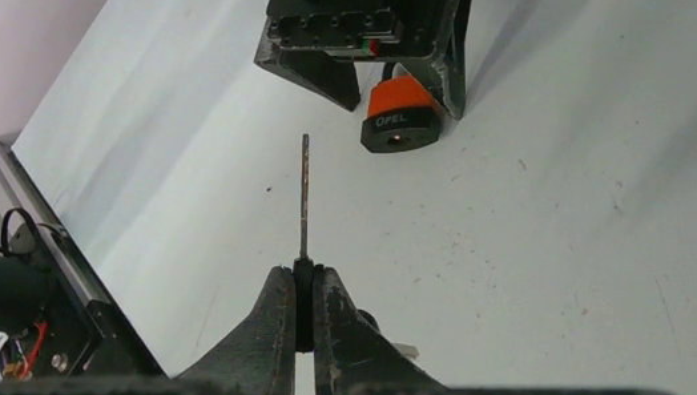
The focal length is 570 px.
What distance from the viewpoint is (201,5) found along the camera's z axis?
0.541 m

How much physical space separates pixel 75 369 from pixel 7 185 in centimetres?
29.0

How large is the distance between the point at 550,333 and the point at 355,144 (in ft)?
0.558

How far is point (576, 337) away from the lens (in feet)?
0.880

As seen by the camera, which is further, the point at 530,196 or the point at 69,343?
the point at 69,343

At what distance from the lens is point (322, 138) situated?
39.6 centimetres

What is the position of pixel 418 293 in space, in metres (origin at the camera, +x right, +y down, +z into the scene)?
(0.038, 0.053, 0.317)

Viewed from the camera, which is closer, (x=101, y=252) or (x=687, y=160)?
(x=687, y=160)

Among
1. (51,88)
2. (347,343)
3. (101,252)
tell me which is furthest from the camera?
(51,88)

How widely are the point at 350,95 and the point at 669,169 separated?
189mm

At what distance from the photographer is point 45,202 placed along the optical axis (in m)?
0.574

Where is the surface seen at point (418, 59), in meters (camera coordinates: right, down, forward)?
(0.032, -0.064, 0.270)

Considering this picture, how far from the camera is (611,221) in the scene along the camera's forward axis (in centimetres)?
28.0

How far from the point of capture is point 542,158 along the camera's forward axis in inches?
12.18

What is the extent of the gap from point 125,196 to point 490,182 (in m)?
0.327

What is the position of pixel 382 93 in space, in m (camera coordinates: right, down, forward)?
(0.020, -0.063, 0.355)

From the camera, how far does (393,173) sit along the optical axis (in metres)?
0.355

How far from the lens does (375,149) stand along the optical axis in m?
0.356

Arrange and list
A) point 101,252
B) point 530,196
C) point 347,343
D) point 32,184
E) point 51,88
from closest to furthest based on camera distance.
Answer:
1. point 347,343
2. point 530,196
3. point 101,252
4. point 32,184
5. point 51,88

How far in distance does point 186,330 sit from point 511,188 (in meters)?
0.240

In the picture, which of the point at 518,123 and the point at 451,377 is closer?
the point at 451,377

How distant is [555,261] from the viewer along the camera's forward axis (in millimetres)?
286

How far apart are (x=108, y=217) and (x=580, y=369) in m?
0.403
